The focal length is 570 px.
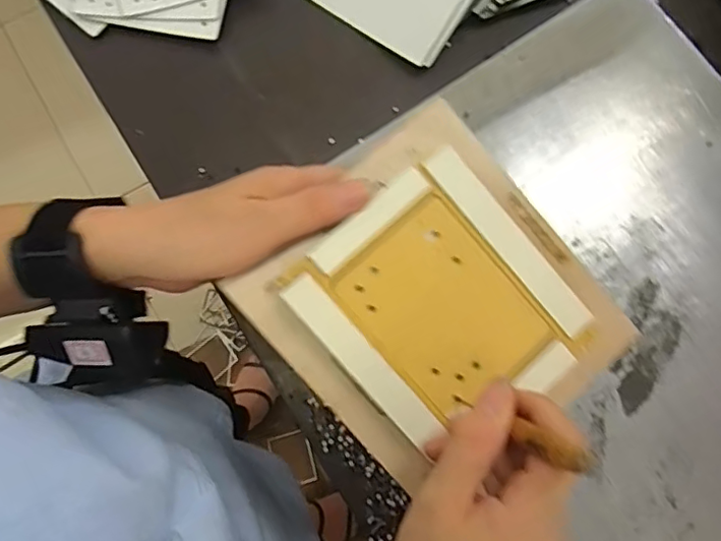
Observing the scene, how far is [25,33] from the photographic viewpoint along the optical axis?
1549 mm

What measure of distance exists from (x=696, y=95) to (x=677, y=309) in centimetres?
14.8

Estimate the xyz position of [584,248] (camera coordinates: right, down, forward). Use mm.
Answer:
(141, -14, 352)

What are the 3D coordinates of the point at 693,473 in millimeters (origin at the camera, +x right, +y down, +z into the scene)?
(194, 118, 322)

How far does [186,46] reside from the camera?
0.417m

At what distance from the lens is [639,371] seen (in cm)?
33.5

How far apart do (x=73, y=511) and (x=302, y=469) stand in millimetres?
1059

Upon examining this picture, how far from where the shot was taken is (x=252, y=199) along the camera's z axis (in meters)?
0.285

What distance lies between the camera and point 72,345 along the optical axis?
0.311 metres

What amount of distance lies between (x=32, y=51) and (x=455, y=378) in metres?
1.706

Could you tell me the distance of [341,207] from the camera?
29.8cm

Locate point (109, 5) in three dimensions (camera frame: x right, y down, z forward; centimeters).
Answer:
(-17.8, -18.8, 41.8)

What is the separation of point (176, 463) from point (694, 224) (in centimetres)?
33.4

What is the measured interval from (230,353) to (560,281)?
1.036m

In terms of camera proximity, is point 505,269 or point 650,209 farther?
point 650,209

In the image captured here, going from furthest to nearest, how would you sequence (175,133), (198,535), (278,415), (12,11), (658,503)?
(12,11) → (278,415) → (175,133) → (658,503) → (198,535)

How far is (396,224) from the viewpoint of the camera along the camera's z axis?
303mm

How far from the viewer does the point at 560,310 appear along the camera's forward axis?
310mm

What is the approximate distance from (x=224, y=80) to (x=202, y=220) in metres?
0.177

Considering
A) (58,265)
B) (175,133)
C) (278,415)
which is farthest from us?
(278,415)

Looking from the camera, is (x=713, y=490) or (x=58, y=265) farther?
(x=713, y=490)

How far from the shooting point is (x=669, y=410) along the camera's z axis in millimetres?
330

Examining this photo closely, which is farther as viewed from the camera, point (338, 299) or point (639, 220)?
point (639, 220)
